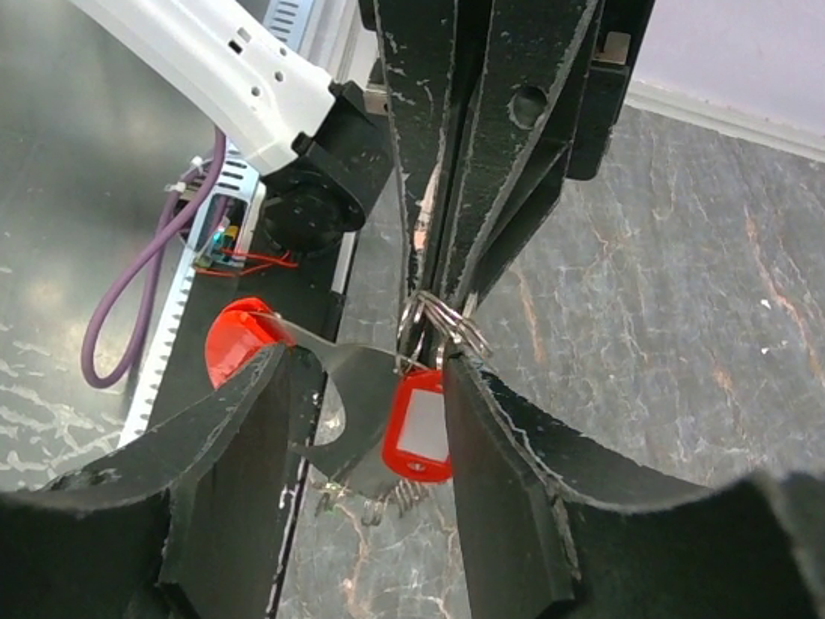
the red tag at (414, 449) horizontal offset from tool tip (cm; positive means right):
+1.2
